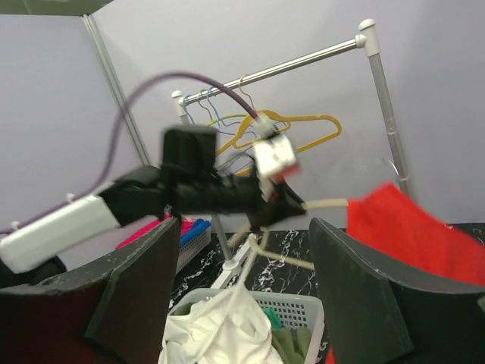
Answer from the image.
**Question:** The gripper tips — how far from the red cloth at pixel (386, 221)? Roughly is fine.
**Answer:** 35 cm

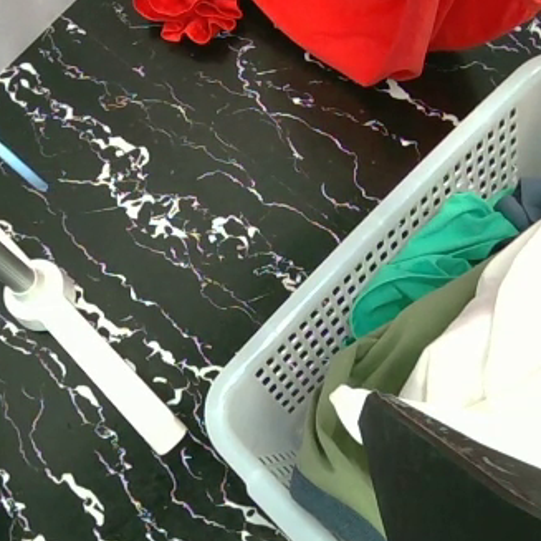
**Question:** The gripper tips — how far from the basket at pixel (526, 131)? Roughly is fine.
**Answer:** 41 cm

